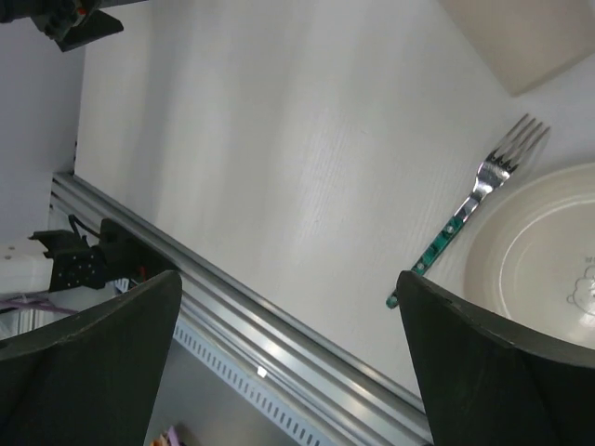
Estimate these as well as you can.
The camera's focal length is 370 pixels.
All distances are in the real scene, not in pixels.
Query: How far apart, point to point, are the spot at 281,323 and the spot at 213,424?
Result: 23 cm
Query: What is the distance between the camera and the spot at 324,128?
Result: 40 cm
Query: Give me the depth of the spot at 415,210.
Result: 35 cm
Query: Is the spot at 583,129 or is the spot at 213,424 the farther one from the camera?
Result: the spot at 213,424
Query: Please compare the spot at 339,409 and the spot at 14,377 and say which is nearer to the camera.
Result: the spot at 14,377
